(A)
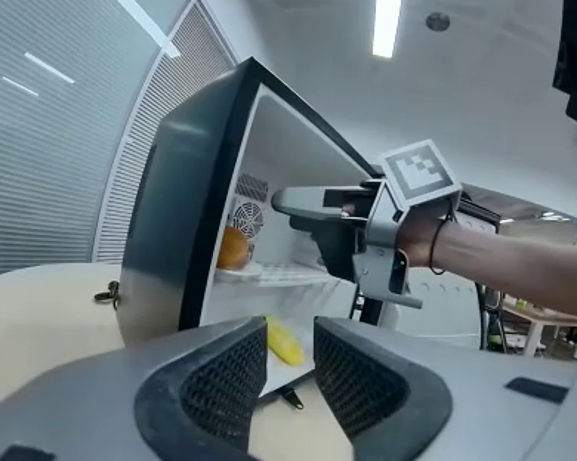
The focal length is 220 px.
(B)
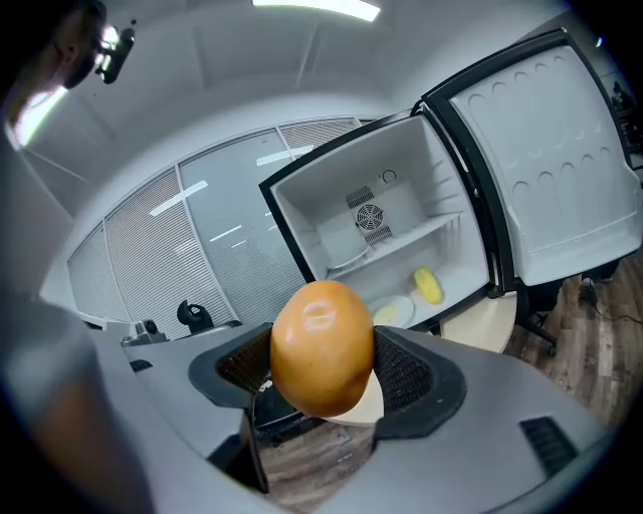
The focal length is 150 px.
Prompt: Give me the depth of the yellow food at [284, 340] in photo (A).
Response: 42cm

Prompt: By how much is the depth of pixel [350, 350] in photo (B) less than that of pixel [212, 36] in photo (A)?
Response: 119cm

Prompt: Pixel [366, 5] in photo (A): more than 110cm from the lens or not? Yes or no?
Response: yes

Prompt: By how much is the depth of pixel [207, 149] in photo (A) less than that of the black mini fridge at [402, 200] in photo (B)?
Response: 22cm

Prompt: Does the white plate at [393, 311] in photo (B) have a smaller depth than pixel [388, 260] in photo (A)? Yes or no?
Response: no

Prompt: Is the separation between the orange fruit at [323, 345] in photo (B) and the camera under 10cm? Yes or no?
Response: yes

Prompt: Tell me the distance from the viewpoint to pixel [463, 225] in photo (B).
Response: 27cm

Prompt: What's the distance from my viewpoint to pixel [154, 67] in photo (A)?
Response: 93cm

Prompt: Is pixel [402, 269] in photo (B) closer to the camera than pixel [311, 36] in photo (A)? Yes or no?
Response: yes

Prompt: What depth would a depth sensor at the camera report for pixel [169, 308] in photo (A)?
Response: 22cm

